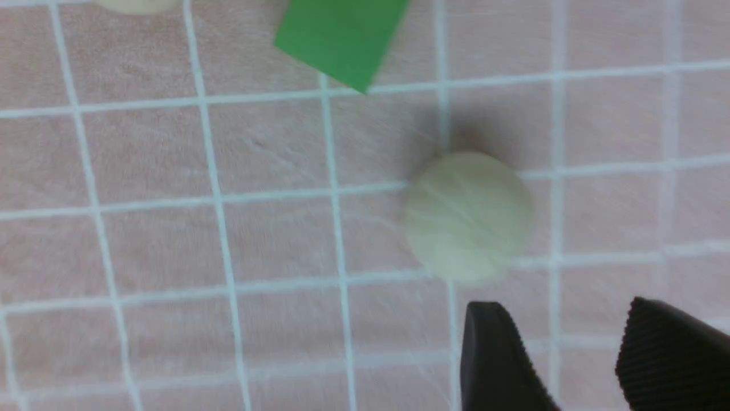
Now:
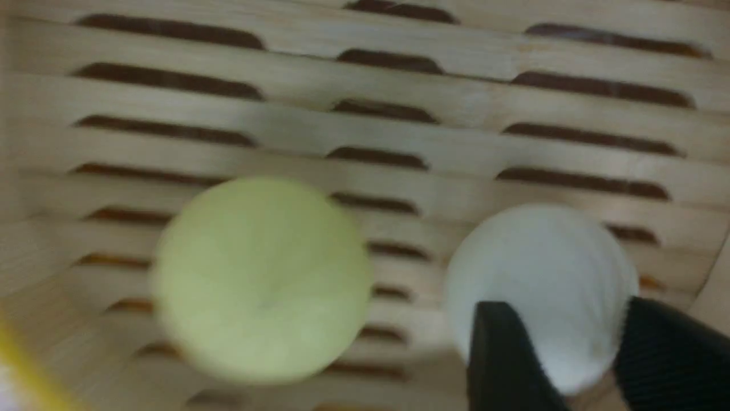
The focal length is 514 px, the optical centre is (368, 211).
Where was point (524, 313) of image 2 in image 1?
moved
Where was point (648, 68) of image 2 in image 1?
out of view
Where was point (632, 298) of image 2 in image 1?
on the gripper
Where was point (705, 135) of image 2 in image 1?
out of view
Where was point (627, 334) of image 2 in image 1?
on the gripper
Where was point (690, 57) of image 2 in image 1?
out of view
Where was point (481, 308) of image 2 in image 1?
on the gripper
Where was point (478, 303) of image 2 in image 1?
on the gripper
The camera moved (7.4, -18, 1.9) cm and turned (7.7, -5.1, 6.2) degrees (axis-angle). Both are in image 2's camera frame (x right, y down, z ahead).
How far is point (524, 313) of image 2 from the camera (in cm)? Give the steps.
In image 1: it moved, so can't triangulate
Depth: about 11.0 cm
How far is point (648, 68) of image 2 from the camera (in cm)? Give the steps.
In image 1: out of view, so can't triangulate
Depth: about 14.2 cm
